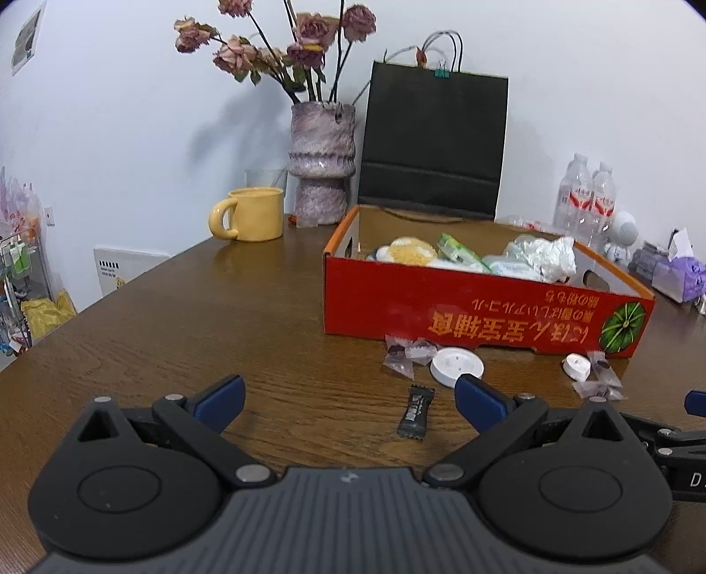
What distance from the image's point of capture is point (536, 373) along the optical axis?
0.787 feet

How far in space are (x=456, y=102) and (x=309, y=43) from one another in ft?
0.91

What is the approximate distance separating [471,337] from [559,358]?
0.311 ft

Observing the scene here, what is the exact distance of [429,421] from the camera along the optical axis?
0.643 ft

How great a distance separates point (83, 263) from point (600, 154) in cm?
173.3

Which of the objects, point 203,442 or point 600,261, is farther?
point 600,261

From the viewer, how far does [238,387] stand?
5.26 inches

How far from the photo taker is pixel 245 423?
0.609ft

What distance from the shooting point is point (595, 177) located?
1.798 feet

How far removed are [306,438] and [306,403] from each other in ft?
0.10

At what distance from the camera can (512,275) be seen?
1.058 feet

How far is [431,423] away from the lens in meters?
0.19

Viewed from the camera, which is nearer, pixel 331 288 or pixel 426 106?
pixel 331 288

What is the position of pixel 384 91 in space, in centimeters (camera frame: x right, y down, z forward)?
(5.9, -37.0, 51.1)

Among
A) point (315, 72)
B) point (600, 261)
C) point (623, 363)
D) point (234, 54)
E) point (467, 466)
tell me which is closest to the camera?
point (467, 466)

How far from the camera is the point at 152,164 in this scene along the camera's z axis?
78.1cm

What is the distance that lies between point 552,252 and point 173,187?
90.8 centimetres

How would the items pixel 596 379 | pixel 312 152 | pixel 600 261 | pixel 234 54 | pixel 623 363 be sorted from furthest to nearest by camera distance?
pixel 312 152 → pixel 234 54 → pixel 600 261 → pixel 623 363 → pixel 596 379

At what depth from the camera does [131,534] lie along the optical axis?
0.111 ft

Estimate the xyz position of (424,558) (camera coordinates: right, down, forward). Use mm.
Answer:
(11, 39, 37)

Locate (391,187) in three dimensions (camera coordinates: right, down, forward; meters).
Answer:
(0.073, -0.197, 0.574)

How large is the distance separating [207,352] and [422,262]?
20.5 cm
